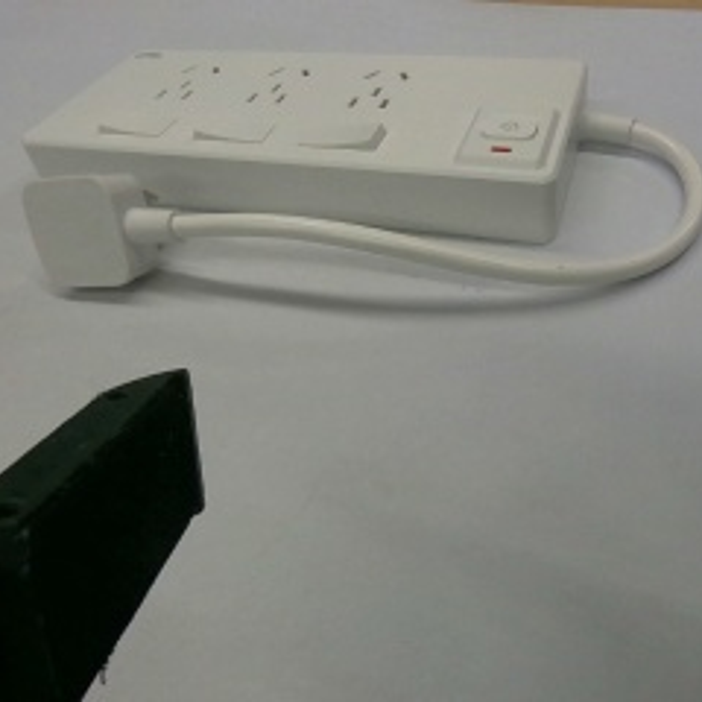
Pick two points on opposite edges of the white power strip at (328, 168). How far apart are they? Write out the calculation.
Actual span ~ 25.6 cm
Edges: (39, 170), (697, 166)
Span in the image = sqrt((697 - 39)**2 + (170 - 166)**2) = 658 px
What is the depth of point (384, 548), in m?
0.142
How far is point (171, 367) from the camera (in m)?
0.189
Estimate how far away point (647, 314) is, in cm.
18.4
